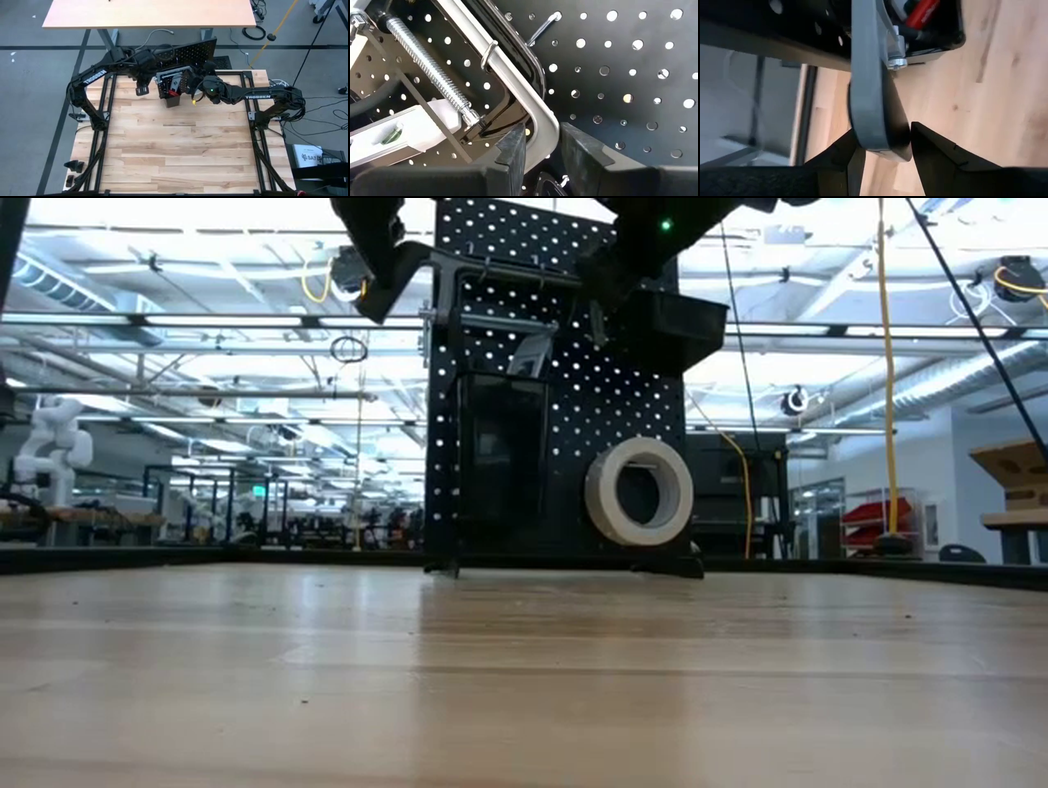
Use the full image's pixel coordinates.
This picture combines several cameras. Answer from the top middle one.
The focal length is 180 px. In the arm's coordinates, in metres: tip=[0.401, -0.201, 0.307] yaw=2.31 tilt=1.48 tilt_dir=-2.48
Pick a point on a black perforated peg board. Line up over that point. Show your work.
Black perforated peg board: pixel (622, 71)
Going straight down, the gripper lands at: (541, 128)
Gap right in the image ≈ 0.023 m
Gap up in the image ≈ 0.027 m
Image right, in the arm's axes = (cos(yaw), sin(yaw)) = (cos(2.31), sin(2.31)) = (-0.674, 0.739)
Image up, in the arm's axes = (-sin(yaw), cos(yaw)) = (-0.739, -0.674)
Move = gap right × image right + gap up × image up = 0.023 × (-0.674, 0.739) + 0.027 × (-0.739, -0.674) = (-0.035, -0.001) m
Target = tip + move = (0.401, -0.201) + (-0.035, -0.001) = (0.366, -0.202) m
Length of the move = √((-0.035)² + (-0.001)²) = 0.035 m
Lined up before the move (within 0.02 m)? 0.035 ≥ 0.02, so no
